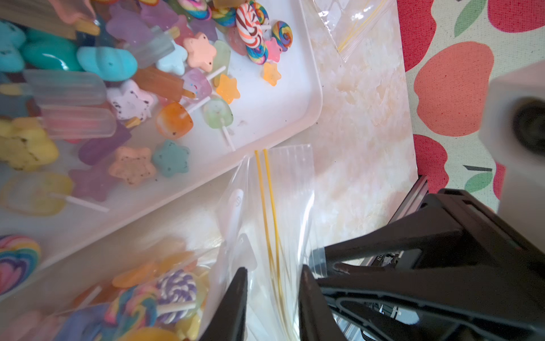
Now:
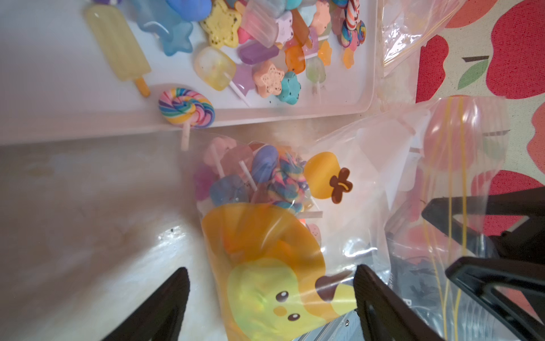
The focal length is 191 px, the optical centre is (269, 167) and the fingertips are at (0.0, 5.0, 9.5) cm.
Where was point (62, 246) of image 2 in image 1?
out of view
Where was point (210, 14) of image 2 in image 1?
out of view
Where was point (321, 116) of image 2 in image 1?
[240, 163]
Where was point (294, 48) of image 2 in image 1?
[171, 106]
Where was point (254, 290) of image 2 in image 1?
out of view
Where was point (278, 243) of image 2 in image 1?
out of view
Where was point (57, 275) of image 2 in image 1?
out of view
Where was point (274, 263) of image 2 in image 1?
out of view
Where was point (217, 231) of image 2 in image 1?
out of view
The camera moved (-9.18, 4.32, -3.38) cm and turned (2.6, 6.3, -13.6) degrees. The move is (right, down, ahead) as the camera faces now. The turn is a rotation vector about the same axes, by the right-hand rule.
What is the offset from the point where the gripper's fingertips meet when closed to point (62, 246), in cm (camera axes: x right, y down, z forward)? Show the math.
Same point in image 1: out of view, so can't triangulate
Depth by eye ≈ 8.5 cm
Right of the camera ≈ -9.2 cm
Down from the camera ≈ 3.3 cm
Offset = (right, down, depth) - fingertips = (-9.2, 3.3, 8.5) - (0.0, 5.0, 9.5) = (-9.2, -1.7, -1.0) cm
Would the fingertips close on that exact spot? no
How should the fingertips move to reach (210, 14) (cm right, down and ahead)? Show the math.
Same point in image 1: out of view, so can't triangulate
Depth by eye ≈ 10.2 cm
Right of the camera ≈ -3.1 cm
Down from the camera ≈ -7.6 cm
Offset = (right, down, depth) - fingertips = (-3.1, -7.6, 10.2) - (0.0, 5.0, 9.5) = (-3.1, -12.6, 0.7) cm
Would the fingertips close on that exact spot? no
